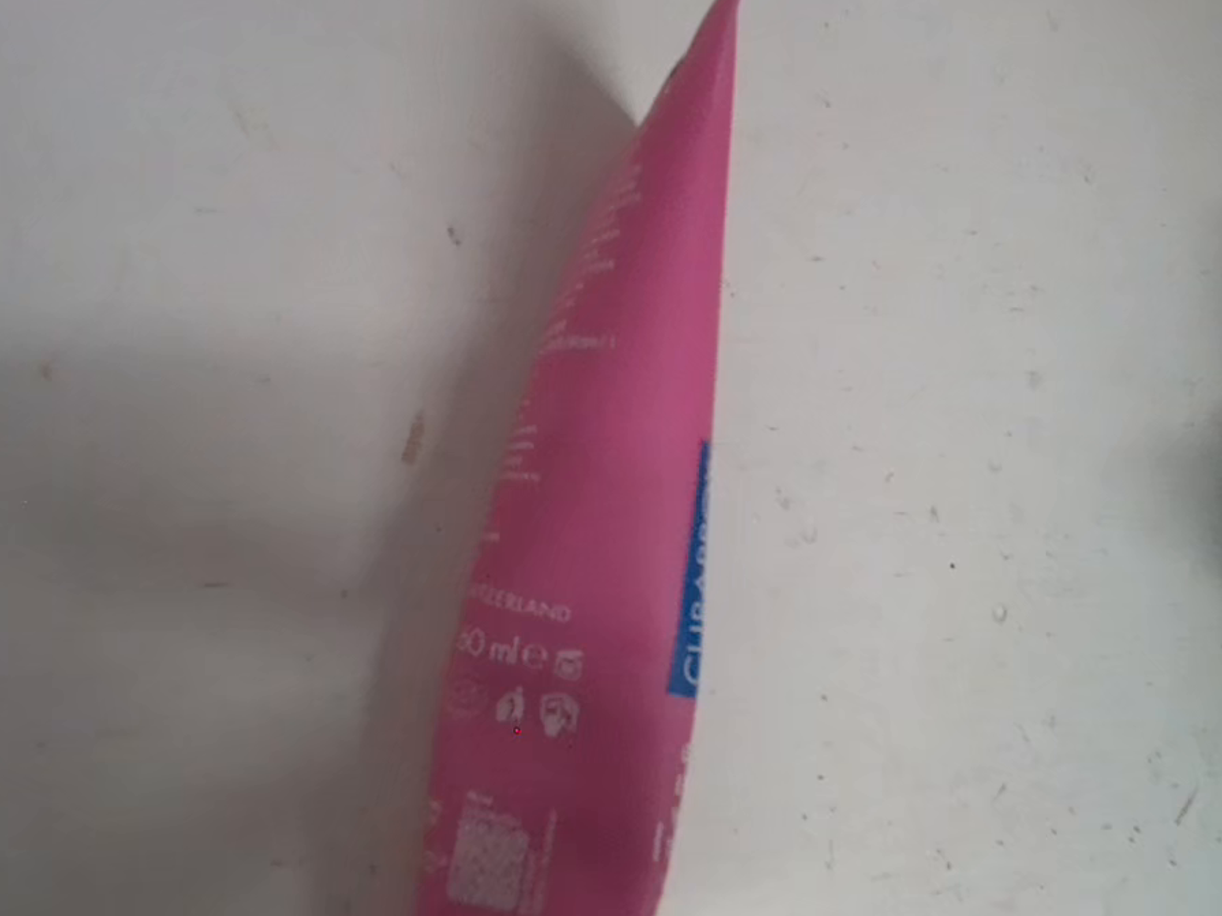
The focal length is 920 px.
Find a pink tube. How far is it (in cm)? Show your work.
Pixel: (574, 655)
Edges: (480, 554), (700, 587)
Apparent size = √((700 − 480)² + (587 − 554)²) = 222 px
Real size ≈ 3.2 cm
Depth = focal length × real size ÷ apparent size = 920 × 3.2 ÷ 222 = 13.3 cm
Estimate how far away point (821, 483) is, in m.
0.169
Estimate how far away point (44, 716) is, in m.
0.121
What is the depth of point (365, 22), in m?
0.144
